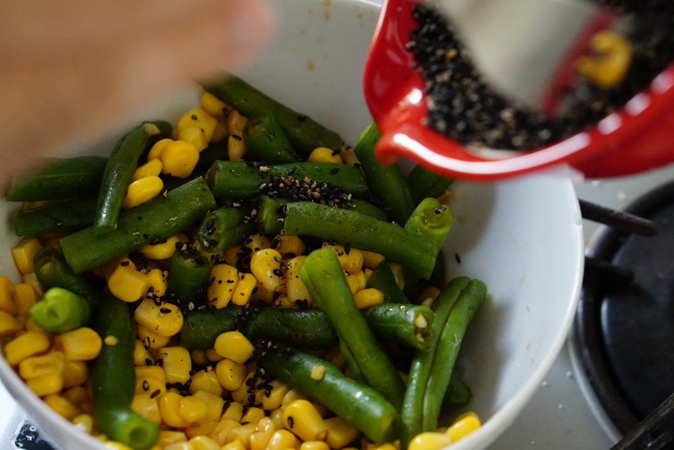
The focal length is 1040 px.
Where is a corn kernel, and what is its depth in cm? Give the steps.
Position in the image: (163, 248)
Edges: (143, 255), (188, 239)
Size in the image = √((188 - 143)² + (255 - 239)²) = 48 px
True size ≈ 1.1 cm
Depth = focal length × true size / size in the image = 1040 × 1.1 / 48 = 23.8 cm
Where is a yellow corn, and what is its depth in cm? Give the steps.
Position in the image: (159, 317)
Edges: (135, 309), (181, 325)
Size in the image = √((181 - 135)² + (325 - 309)²) = 49 px
True size ≈ 1.1 cm
Depth = focal length × true size / size in the image = 1040 × 1.1 / 49 = 23.3 cm
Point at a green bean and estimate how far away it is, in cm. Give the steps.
Position in the image: (426, 363)
Edges: (400, 445), (455, 278)
Size in the image = √((455 - 400)² + (445 - 278)²) = 176 px
True size ≈ 3.9 cm
Depth = focal length × true size / size in the image = 1040 × 3.9 / 176 = 23.0 cm
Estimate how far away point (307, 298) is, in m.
0.251
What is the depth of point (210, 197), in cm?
25.2
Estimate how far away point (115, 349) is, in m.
0.233
